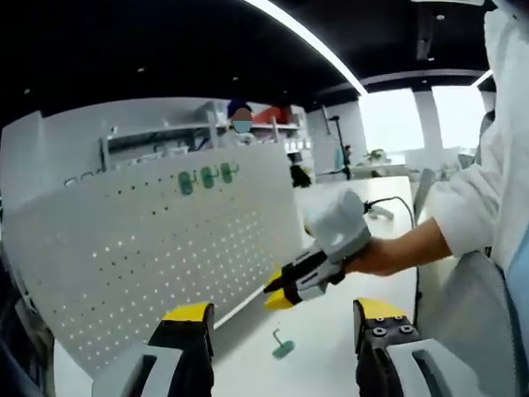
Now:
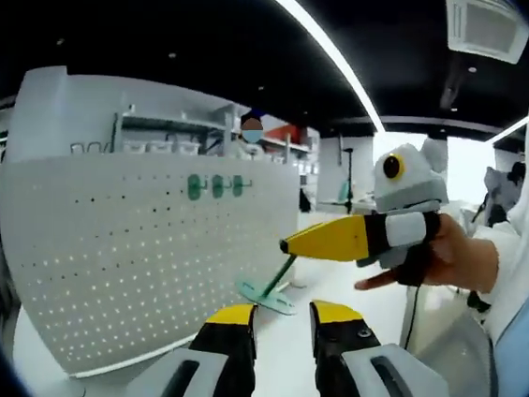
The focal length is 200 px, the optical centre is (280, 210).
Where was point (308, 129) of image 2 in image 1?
[292, 107]
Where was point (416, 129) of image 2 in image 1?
[398, 85]
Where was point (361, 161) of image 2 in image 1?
[351, 126]
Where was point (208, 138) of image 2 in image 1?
[195, 138]
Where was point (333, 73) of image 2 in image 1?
[303, 47]
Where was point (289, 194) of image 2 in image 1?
[279, 170]
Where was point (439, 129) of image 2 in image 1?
[421, 81]
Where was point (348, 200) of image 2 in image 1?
[345, 167]
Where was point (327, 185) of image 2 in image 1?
[321, 157]
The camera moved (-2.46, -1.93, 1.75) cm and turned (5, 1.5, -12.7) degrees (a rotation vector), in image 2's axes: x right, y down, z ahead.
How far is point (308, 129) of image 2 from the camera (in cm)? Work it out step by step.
Match in image 1: (292, 107)
Lens distortion: too large to triangulate
Estimated depth: about 498.4 cm
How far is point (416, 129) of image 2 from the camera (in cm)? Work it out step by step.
Match in image 1: (398, 85)
Lens distortion: too large to triangulate
Estimated depth: about 427.0 cm
